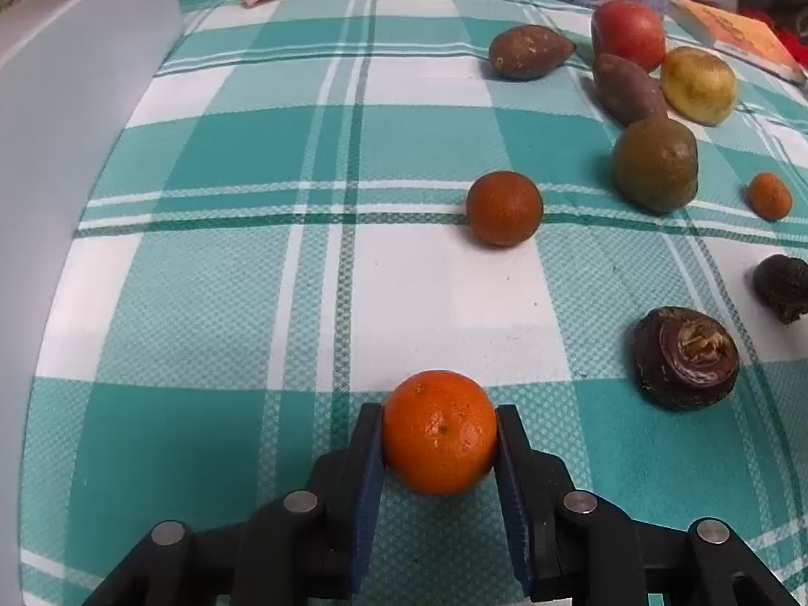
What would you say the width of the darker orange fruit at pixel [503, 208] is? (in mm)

Looks like 32 millimetres.

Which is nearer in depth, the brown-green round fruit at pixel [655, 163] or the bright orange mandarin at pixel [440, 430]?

The bright orange mandarin, by the look of it.

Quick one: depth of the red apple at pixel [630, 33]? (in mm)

Somewhere near 270 millimetres.

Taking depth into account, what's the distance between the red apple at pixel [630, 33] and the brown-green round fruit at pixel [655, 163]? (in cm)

Around 16.9 centimetres, point to point.

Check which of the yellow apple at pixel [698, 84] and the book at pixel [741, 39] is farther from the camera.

I think the book.

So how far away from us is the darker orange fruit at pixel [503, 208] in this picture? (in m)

The depth is 0.169 metres.

